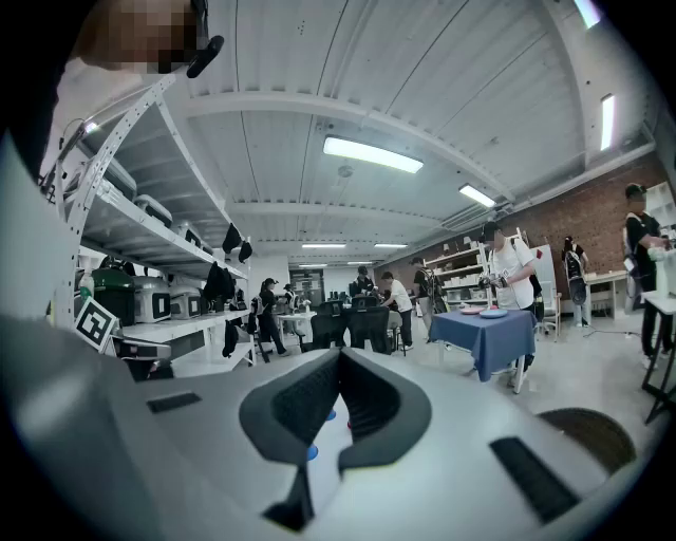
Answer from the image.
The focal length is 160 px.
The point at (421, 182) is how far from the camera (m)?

2.44 m.

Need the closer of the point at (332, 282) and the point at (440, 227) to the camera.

The point at (440, 227).

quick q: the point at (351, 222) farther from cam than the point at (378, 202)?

Yep.

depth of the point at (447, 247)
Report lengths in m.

4.17 m.

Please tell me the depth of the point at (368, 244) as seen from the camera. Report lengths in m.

5.19 m.

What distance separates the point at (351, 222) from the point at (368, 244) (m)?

1.45 m.

